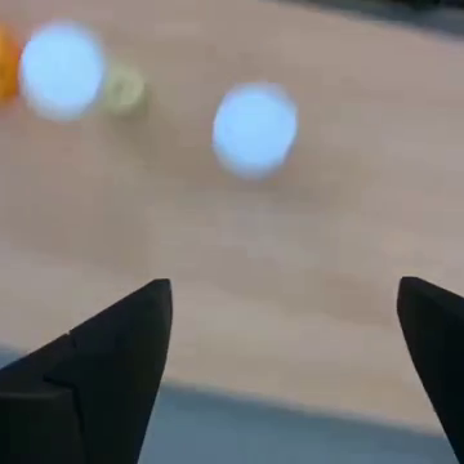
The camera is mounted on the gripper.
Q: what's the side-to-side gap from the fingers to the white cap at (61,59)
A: left by 73 millimeters
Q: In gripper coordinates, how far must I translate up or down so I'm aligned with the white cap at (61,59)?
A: up by 61 millimeters
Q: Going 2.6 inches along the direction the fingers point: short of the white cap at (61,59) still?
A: no
